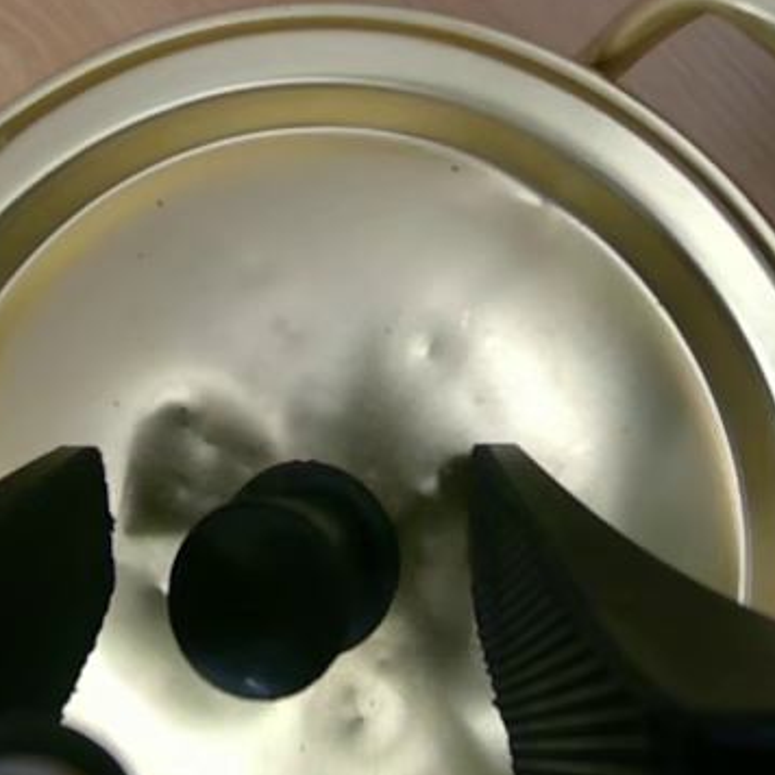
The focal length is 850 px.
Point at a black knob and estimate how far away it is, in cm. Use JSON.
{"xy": [284, 577], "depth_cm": 10.7}
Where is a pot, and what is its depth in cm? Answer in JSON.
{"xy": [371, 240], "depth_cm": 14.0}
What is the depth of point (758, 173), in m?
0.200
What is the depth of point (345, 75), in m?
0.136
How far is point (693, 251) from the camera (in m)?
0.129
